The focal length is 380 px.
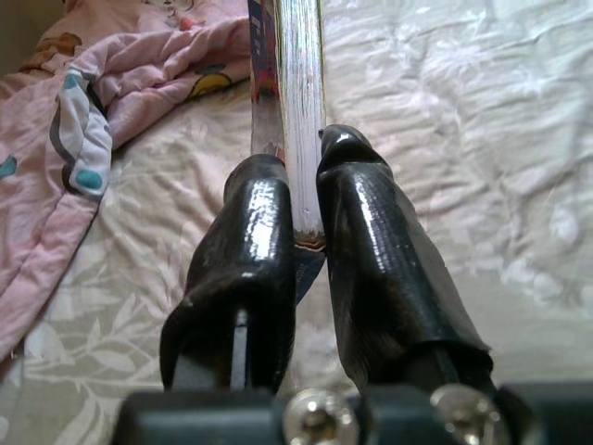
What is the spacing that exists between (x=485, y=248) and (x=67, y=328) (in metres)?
0.38

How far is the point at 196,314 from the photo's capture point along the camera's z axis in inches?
2.86

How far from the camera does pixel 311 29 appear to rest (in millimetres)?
99

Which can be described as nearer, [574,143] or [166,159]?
[574,143]

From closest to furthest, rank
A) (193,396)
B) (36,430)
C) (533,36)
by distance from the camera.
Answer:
(193,396), (36,430), (533,36)

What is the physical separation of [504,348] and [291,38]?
0.853 feet

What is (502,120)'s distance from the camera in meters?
0.40

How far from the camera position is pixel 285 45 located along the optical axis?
3.83 inches

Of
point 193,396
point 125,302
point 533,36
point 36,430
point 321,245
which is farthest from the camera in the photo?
point 533,36

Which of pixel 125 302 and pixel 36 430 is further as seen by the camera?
pixel 125 302

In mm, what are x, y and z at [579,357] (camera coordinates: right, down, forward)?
(193, 92, 244)

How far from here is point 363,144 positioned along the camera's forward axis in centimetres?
8.4

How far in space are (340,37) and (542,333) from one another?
527mm

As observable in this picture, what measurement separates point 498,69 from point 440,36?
0.410ft

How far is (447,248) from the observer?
31.7 centimetres

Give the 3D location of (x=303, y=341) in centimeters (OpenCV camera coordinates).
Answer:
(0.9, 9.6, 28.9)

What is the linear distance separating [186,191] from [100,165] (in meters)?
0.12

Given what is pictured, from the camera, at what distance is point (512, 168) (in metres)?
0.36

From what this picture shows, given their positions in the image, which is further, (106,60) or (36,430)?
(106,60)

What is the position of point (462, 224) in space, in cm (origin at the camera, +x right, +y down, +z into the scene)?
(15.3, 0.5, 33.0)

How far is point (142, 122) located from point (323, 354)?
0.41 meters

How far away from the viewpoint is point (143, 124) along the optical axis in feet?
1.72

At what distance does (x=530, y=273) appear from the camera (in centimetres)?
28.8
